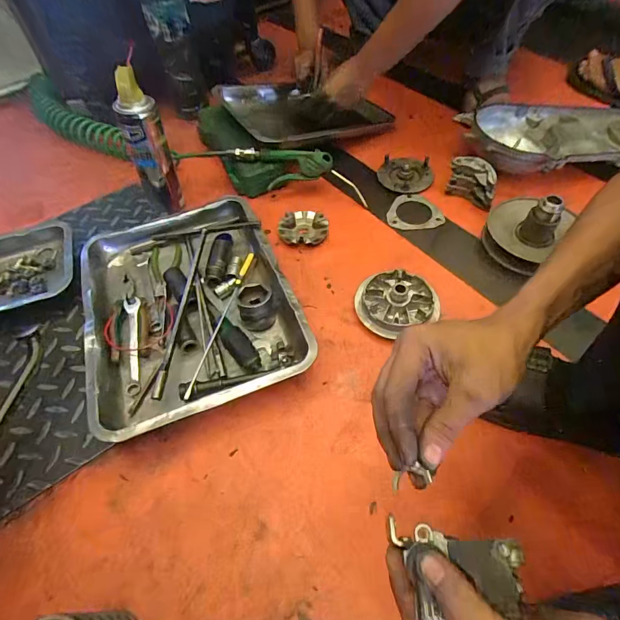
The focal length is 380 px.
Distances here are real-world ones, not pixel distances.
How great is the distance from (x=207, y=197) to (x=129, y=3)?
0.415m

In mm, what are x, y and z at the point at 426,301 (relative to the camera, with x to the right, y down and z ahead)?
(175, -13, 576)

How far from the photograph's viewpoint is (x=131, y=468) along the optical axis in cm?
47.4

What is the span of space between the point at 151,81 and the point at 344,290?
2.564 feet

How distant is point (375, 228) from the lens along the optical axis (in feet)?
2.294

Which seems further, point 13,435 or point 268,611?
point 13,435

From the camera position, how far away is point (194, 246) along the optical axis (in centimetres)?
69.5

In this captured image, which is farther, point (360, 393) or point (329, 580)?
point (360, 393)

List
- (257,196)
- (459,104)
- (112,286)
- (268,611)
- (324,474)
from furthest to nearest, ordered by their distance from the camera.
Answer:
(459,104), (257,196), (112,286), (324,474), (268,611)

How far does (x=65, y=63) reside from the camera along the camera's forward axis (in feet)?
2.921

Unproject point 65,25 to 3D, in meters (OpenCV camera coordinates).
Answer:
(-0.531, -0.617, 0.833)

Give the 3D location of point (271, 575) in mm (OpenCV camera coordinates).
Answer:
(-40, 277, 400)

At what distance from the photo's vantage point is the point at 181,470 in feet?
1.546

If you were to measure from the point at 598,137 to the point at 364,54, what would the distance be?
53.4cm

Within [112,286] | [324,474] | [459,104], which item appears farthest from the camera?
[459,104]

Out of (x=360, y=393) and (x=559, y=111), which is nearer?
(x=360, y=393)

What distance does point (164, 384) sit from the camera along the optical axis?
1.623 ft

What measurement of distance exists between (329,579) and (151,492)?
8.92 inches

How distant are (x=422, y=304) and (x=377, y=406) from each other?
0.348 metres

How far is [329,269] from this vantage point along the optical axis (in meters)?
0.653

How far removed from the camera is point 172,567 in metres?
0.408

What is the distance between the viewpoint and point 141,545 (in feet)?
1.384

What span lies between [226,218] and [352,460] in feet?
1.495
